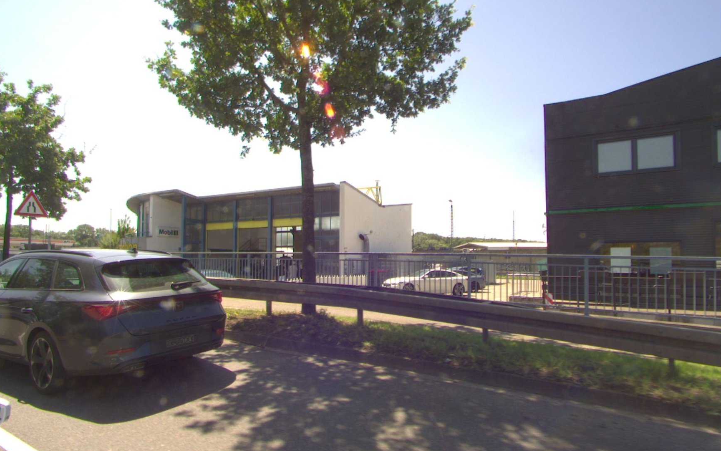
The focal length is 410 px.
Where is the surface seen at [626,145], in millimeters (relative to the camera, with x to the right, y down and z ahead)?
(9164, -2664, 13990)

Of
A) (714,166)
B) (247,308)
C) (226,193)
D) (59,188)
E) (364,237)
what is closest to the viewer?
(247,308)

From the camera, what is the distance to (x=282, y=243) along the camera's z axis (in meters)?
40.0

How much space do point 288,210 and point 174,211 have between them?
9851 mm

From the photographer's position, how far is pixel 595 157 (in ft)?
47.0

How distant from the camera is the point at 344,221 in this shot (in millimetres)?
24414

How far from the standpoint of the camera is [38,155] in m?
14.7

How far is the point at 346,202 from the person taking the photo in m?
24.7

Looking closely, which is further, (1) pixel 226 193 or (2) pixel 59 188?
(1) pixel 226 193

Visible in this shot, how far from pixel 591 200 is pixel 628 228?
1474mm

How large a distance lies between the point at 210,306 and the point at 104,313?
1.13 m

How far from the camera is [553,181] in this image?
1494 centimetres

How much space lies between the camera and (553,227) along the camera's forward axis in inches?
582

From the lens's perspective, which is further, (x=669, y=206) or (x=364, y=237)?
(x=364, y=237)

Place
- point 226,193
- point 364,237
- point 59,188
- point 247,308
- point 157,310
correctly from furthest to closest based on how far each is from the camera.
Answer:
point 226,193 → point 364,237 → point 59,188 → point 247,308 → point 157,310

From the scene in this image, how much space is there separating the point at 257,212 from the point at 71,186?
43.0 ft

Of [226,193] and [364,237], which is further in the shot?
[226,193]

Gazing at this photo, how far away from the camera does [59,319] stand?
407cm

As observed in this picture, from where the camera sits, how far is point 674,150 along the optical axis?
43.6ft

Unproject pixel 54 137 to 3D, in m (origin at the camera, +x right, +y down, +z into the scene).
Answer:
(-9.73, -2.68, 13.46)

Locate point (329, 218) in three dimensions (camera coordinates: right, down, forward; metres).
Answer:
(-1.88, -0.42, 25.01)

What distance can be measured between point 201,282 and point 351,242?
20.3 meters

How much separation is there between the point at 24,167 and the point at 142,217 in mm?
20673
